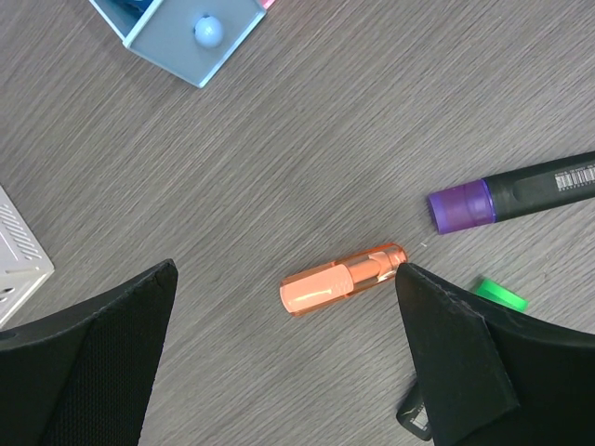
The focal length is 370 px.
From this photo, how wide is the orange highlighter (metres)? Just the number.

0.023

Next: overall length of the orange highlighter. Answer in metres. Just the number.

0.085

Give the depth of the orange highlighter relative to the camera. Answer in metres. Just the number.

0.231

